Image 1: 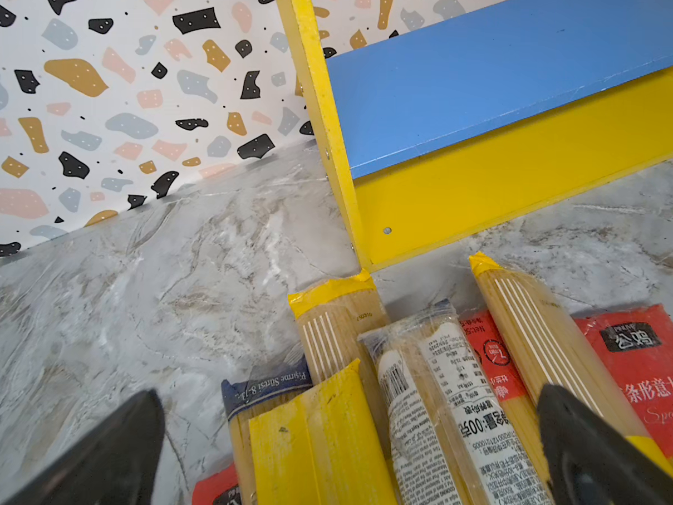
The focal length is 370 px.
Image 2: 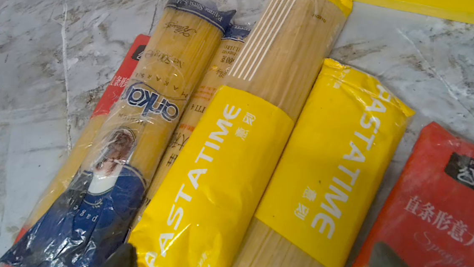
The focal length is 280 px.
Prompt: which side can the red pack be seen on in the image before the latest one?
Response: right

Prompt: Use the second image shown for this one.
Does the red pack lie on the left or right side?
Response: right

